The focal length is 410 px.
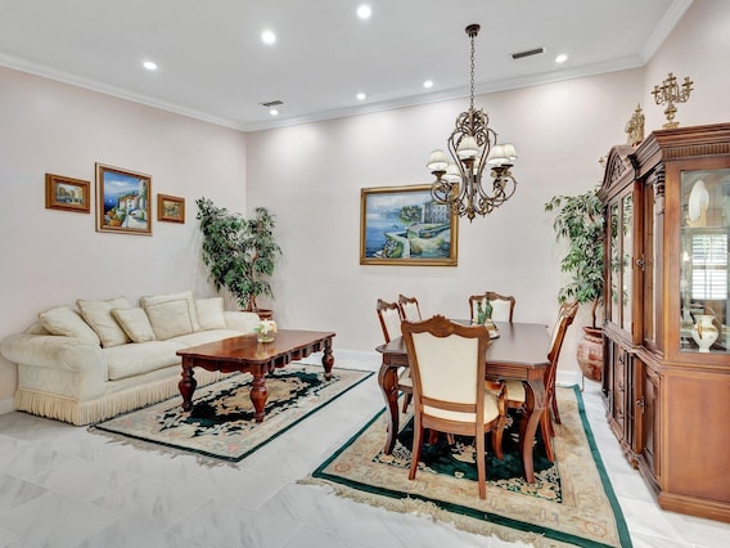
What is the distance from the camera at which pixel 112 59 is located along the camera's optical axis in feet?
13.6

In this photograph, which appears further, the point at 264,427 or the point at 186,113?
the point at 186,113

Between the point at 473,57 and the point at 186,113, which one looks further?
the point at 186,113

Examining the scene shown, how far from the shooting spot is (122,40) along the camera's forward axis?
3789 mm

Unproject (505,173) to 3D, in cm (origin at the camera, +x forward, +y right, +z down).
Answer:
(314, 110, -79)

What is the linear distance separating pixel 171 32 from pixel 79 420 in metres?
3.38

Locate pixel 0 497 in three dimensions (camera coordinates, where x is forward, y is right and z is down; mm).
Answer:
(2413, -2076, 1273)

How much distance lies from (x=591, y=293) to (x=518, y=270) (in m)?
0.86

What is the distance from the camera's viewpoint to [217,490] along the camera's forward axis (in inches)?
95.8

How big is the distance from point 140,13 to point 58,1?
0.55 m

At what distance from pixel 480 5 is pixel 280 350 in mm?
3320

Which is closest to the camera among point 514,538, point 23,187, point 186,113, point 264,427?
point 514,538

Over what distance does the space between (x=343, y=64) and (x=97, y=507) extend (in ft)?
13.7

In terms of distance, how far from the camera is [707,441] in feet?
6.90

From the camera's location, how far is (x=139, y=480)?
2.57 metres

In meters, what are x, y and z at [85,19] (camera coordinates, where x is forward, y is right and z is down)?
(3.46, -2.30, -2.09)

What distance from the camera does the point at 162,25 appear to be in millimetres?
3550

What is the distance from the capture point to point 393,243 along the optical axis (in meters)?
5.34

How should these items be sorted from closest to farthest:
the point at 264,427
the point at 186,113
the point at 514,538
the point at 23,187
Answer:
the point at 514,538, the point at 264,427, the point at 23,187, the point at 186,113

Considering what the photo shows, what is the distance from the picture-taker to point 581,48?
386 cm

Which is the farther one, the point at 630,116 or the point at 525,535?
the point at 630,116

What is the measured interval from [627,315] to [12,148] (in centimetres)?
549

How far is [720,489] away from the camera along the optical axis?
2079mm
